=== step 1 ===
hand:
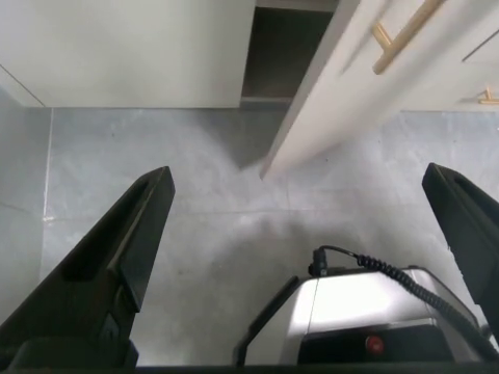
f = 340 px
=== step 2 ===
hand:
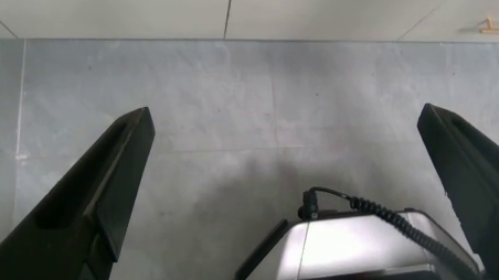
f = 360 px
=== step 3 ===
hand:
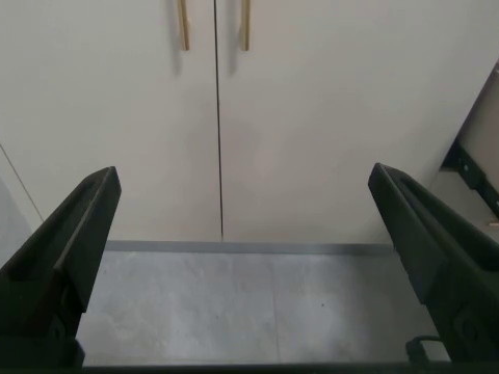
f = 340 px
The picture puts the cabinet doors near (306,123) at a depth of 56.4 cm.
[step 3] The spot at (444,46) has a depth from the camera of 49.3 cm.
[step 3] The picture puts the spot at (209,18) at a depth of 44.5 cm.
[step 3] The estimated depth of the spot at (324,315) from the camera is 75.1 cm.
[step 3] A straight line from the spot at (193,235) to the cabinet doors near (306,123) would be 34.4 cm long.
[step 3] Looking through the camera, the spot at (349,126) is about 57.2 cm away.
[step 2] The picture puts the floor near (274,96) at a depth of 84.1 cm.
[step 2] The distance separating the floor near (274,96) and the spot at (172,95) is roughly 23.0 cm.
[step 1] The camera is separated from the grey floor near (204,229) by 78.3 cm.
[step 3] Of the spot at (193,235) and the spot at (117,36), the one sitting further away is the spot at (193,235).
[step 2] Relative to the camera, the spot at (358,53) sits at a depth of 89.7 cm.
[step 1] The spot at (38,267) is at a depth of 71.9 cm.
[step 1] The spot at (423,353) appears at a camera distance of 54.7 cm.
